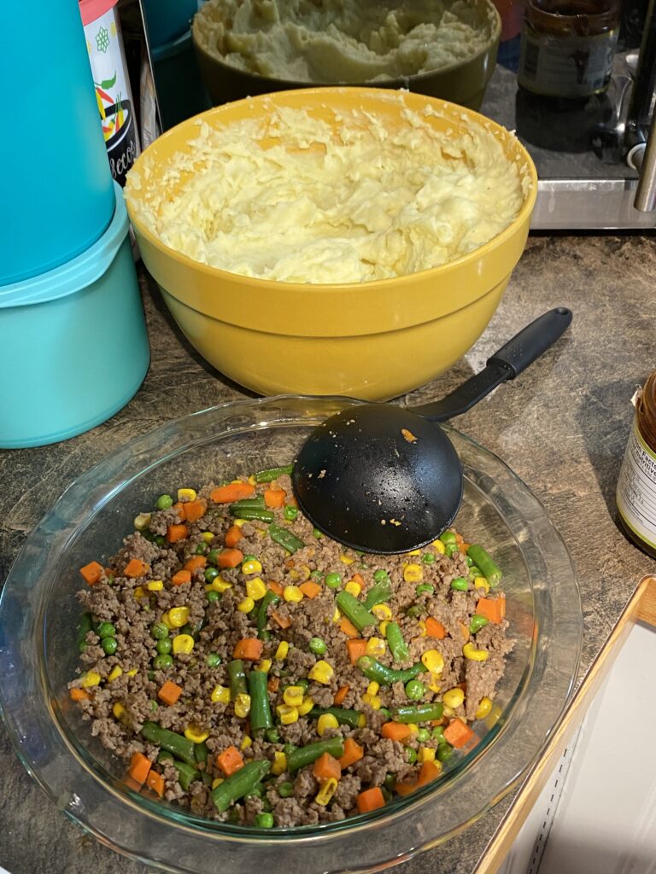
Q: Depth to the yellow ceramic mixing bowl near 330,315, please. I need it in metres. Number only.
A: 0.753
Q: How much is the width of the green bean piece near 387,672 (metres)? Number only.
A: 0.010
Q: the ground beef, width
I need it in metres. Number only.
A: 0.233
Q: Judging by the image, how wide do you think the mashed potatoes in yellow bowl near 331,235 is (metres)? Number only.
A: 0.258
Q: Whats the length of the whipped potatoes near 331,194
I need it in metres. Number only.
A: 0.278
